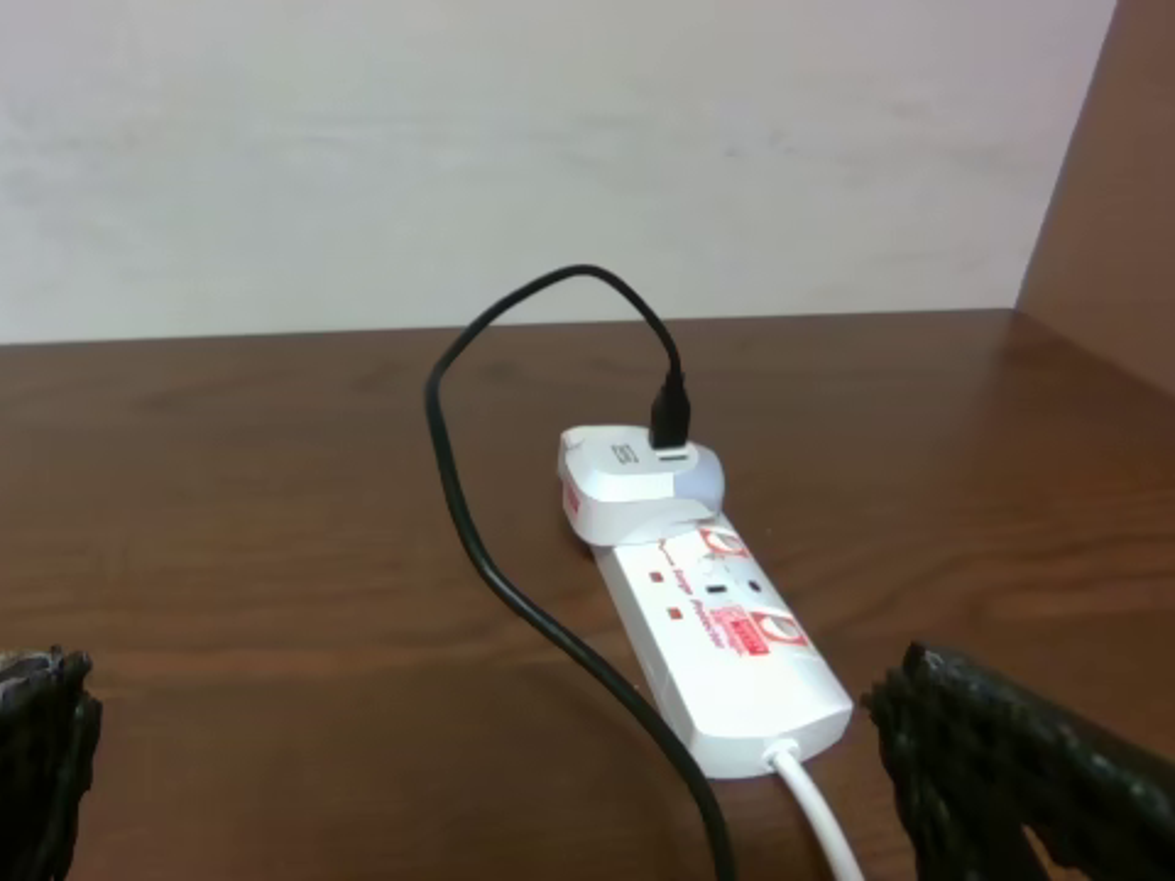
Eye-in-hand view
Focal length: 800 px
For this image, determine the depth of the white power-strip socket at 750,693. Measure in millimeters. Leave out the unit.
276
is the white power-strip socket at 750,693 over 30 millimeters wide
yes
